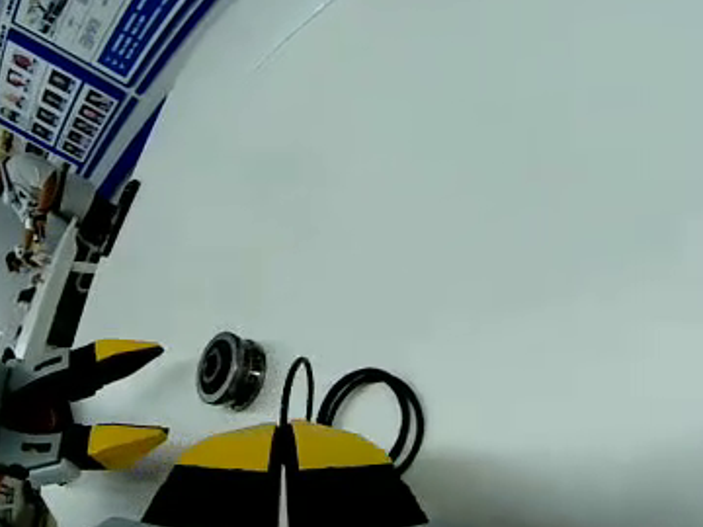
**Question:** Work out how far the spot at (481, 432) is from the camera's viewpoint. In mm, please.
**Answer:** Around 122 millimeters.

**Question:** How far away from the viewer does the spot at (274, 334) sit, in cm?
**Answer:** The spot at (274, 334) sits about 21.8 centimeters away.

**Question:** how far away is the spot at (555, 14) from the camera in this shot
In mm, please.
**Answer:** Looks like 159 millimeters.

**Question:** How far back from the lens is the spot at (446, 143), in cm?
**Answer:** 18.5 centimeters.

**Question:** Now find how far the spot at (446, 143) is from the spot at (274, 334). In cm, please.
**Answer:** About 13.2 centimeters, straight-line.

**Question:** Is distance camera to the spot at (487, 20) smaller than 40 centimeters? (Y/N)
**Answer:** Y

